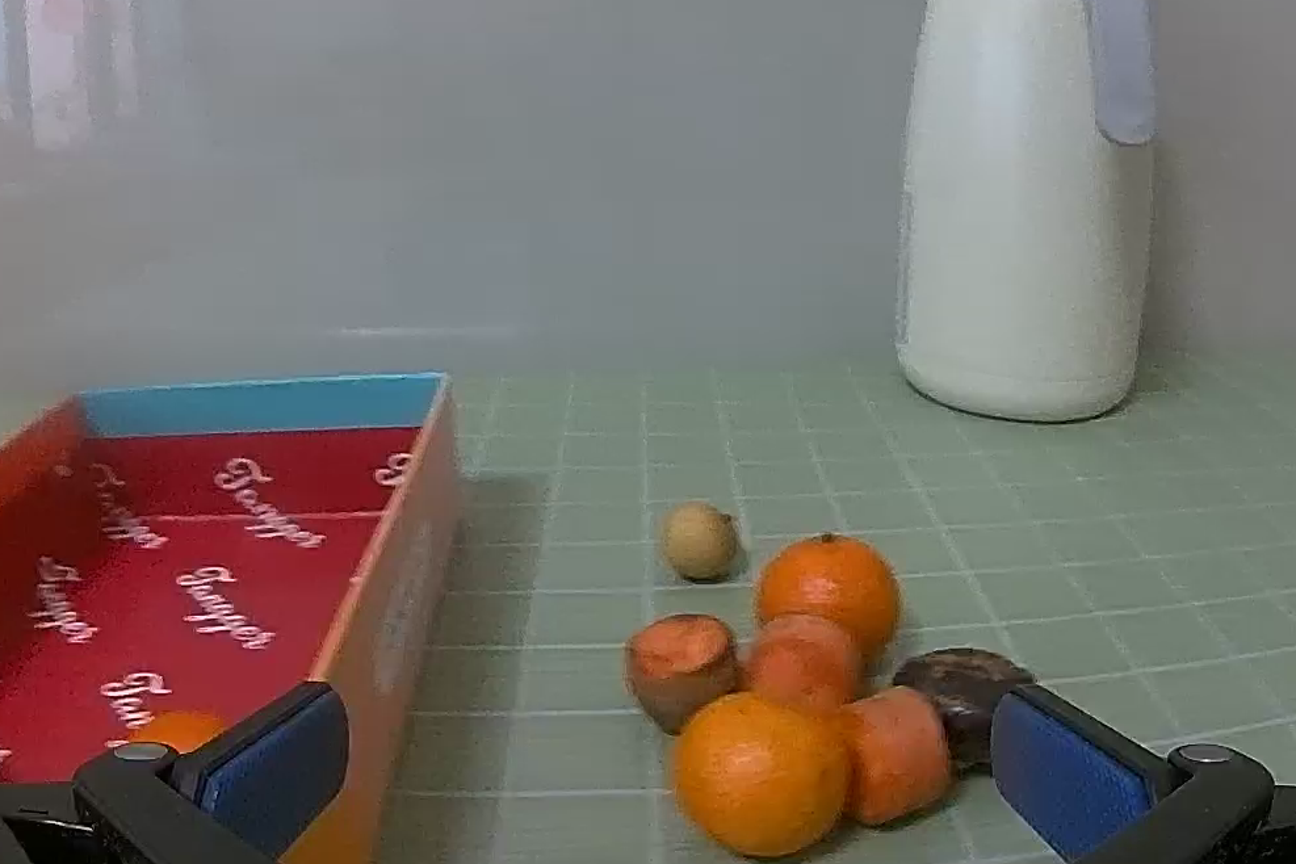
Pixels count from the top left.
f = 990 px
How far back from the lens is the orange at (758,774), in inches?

8.1 in

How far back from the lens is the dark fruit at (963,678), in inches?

9.3 in

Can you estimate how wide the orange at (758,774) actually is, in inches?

1.6 in

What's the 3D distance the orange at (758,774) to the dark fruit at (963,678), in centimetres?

6.4 cm

